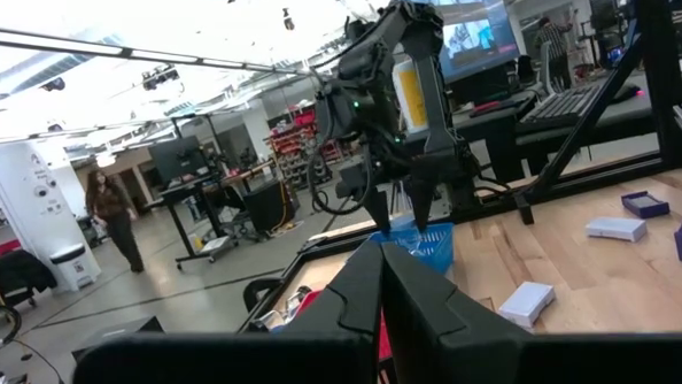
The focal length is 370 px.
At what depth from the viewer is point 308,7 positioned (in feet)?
13.85

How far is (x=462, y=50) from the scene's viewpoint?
1070 millimetres

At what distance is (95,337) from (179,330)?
1.957 feet

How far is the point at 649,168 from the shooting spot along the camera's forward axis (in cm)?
59.3

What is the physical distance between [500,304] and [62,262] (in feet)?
14.80

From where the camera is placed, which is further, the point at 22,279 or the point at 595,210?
the point at 22,279

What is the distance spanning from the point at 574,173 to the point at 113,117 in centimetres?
490.4

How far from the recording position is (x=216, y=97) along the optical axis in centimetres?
452.5

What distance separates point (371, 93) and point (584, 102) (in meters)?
0.67

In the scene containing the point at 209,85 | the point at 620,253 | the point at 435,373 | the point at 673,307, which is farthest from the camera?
the point at 209,85

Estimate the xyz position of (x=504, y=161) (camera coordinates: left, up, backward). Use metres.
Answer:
(-0.413, 0.077, -0.932)

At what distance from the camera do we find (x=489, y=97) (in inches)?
45.31

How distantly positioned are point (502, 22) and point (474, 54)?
0.27 meters

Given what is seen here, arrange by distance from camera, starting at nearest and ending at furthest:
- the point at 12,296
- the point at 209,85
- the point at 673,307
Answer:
the point at 673,307, the point at 12,296, the point at 209,85

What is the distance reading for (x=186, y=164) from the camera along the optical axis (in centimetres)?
354.1

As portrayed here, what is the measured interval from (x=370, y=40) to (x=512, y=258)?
0.35 meters

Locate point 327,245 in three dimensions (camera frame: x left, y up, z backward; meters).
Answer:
(0.028, -0.113, -0.791)

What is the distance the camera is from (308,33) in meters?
4.32

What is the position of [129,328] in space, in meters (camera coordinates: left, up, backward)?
(1.306, -0.839, -2.294)

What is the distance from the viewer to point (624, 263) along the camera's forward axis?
16.03 inches

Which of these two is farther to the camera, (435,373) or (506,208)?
(506,208)

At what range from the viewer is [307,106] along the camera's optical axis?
176.89 inches

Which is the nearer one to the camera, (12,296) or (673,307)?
(673,307)
